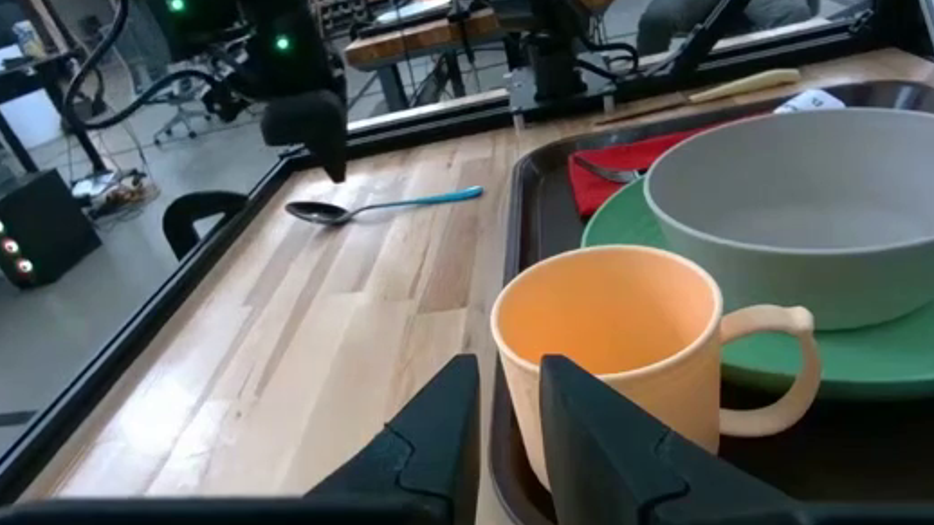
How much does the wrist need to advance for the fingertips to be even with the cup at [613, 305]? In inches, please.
About 6 inches, forward only.
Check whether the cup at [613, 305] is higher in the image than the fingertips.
Yep.
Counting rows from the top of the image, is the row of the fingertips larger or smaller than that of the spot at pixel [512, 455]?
The row number is smaller for the fingertips.
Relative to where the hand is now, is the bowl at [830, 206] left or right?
Going by the photo, right.
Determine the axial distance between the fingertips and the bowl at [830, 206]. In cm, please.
Approximately 26 centimetres.
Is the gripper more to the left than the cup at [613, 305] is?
yep
